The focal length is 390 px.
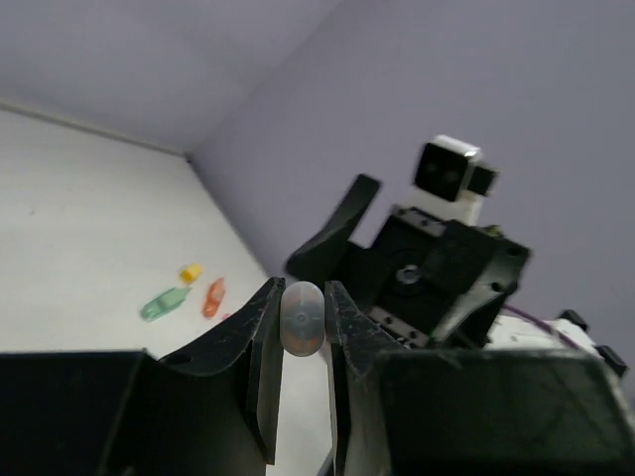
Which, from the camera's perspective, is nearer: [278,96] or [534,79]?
[534,79]

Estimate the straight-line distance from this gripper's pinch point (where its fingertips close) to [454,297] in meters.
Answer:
0.13

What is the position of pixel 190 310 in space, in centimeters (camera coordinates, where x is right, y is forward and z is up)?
(-20.1, 60.1, -10.4)

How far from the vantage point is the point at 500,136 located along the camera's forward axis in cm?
76.8

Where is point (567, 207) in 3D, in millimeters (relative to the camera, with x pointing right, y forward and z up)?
(471, 734, 69)

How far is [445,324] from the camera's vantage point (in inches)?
8.81

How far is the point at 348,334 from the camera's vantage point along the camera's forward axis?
0.09 meters

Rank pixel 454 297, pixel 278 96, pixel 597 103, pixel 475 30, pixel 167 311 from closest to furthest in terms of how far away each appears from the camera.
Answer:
pixel 454 297
pixel 167 311
pixel 597 103
pixel 475 30
pixel 278 96

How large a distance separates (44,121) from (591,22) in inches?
38.48

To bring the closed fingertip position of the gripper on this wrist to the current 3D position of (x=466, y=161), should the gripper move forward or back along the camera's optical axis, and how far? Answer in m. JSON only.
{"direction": "forward", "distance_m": 0.136}

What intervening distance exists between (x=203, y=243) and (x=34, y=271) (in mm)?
347

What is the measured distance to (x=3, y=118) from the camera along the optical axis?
21.61 inches

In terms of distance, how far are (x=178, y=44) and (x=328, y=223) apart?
0.61m

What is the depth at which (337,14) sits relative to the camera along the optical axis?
2.856 ft

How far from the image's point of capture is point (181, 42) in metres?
0.70

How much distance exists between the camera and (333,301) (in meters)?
0.11

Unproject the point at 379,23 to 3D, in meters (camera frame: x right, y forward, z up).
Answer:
(0.129, 0.840, 0.481)

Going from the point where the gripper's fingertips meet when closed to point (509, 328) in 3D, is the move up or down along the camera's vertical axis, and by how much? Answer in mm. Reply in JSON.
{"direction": "down", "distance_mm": 74}

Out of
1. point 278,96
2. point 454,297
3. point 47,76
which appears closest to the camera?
point 454,297

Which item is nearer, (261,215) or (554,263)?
(554,263)

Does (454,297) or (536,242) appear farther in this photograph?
(536,242)

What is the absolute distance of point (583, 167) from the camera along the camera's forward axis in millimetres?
722

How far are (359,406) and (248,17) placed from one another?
86.2cm

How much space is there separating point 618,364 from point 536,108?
0.51m

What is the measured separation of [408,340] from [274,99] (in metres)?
0.79

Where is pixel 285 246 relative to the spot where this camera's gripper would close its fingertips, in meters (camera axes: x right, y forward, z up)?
(-0.078, 0.779, 0.010)

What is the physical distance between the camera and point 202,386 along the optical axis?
1.67 inches
